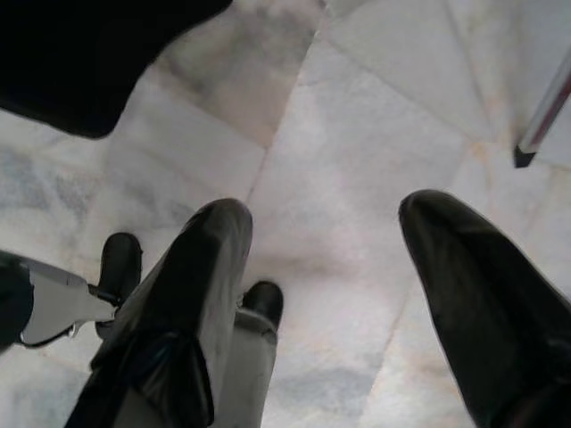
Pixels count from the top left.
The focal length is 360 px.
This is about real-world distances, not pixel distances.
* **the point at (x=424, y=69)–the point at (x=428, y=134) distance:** 0.115 metres
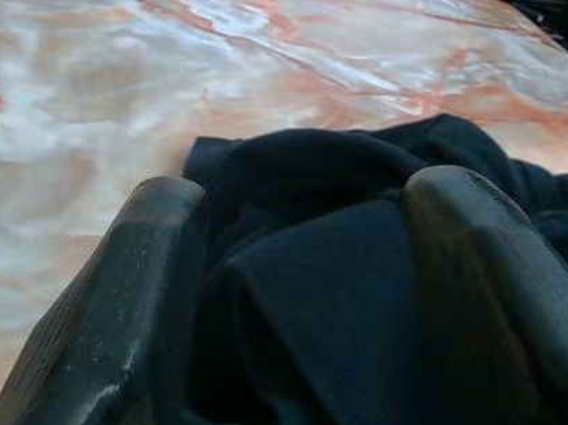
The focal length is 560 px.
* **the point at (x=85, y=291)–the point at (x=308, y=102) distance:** 0.340 metres
